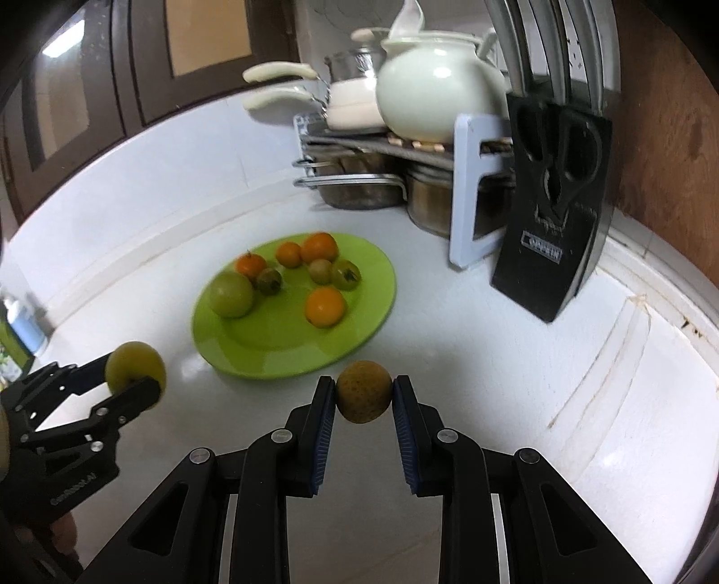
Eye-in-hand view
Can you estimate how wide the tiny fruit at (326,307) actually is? That'd be about 37 millimeters.
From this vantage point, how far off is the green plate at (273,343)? That's 242 millimeters.
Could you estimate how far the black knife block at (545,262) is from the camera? About 207 millimeters.
